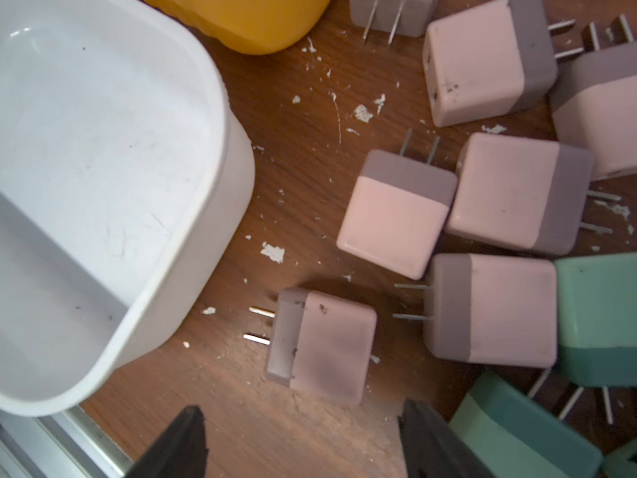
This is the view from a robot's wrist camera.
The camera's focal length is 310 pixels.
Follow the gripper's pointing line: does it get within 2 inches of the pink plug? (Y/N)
Y
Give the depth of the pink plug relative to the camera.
5.9 inches
